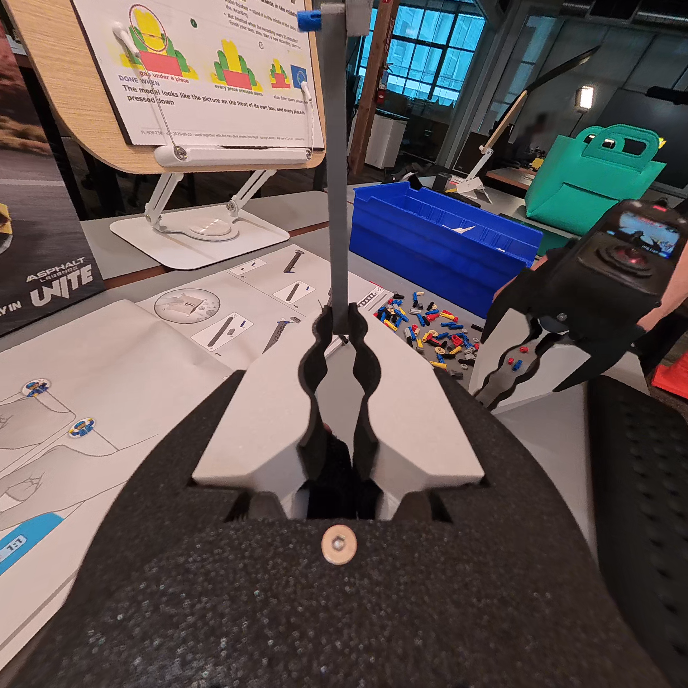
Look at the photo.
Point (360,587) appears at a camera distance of 4 cm.
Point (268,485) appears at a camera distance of 6 cm.
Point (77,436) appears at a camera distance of 19 cm.
